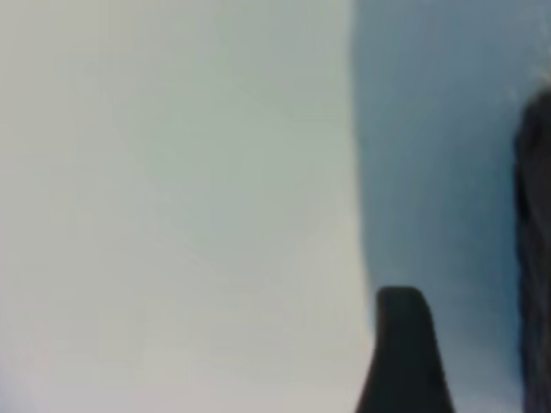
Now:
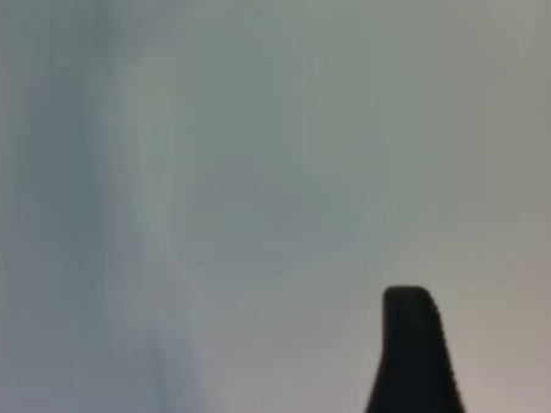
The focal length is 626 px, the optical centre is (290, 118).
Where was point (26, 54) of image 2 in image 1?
out of view
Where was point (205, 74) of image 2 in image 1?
out of view
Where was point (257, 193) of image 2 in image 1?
out of view
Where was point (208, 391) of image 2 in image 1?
out of view
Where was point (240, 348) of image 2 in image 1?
out of view
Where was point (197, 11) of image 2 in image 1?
out of view
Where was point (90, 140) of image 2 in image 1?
out of view
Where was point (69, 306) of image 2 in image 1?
out of view
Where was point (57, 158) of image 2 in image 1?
out of view
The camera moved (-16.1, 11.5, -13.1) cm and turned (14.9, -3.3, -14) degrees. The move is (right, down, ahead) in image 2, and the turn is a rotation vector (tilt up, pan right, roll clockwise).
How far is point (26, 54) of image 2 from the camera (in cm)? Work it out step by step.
Same point in image 1: out of view, so can't triangulate
Depth ≈ 32.5 cm
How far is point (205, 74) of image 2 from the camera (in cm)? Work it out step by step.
Same point in image 1: out of view, so can't triangulate
Depth ≈ 32.9 cm
